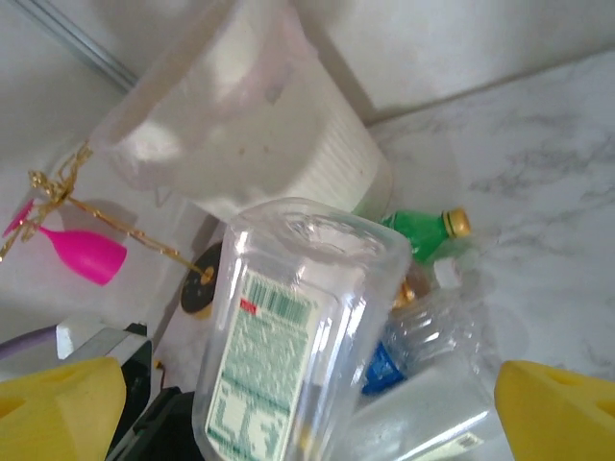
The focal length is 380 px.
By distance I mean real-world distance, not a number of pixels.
Going straight from pixel <378, 88> to pixel <582, 139> covers 29.7 centimetres.
For pixel <378, 88> versus pixel <228, 74>, closer to the camera is pixel <228, 74>.
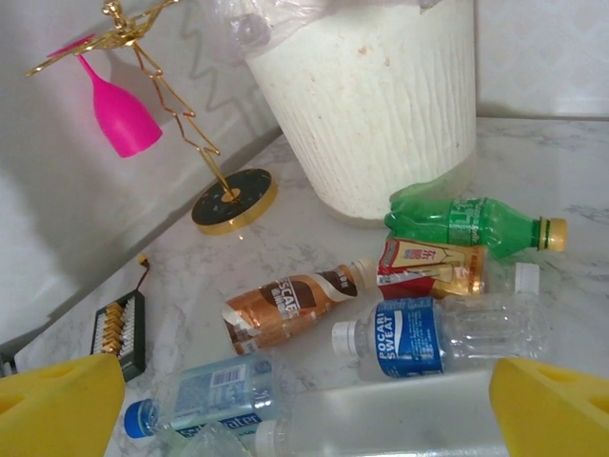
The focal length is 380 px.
Going straight from pixel <374, 120> to pixel <238, 287> covers 26.7 centimetres.
For pixel <238, 287> versus pixel <73, 310>, closer to the camera is pixel <238, 287>.
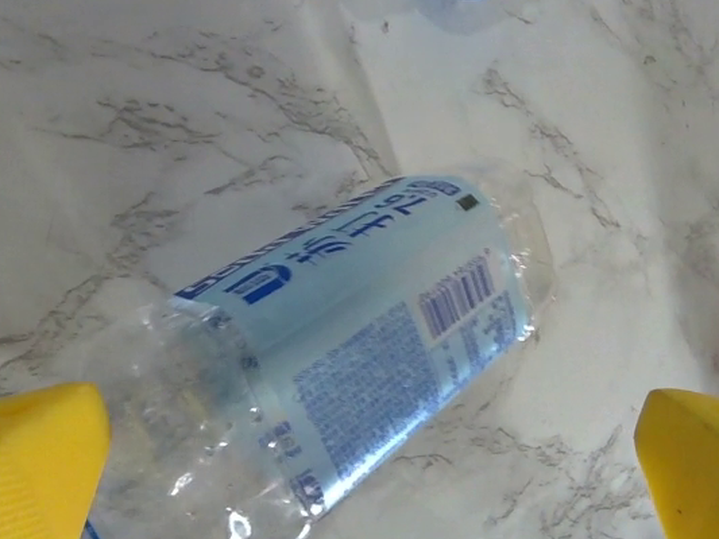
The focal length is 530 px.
Going straight from pixel <99, 470> to pixel <685, 387> covers 35.2 centimetres.
For pixel <544, 20> versus pixel <663, 309>, closer to the camera is pixel <544, 20>.
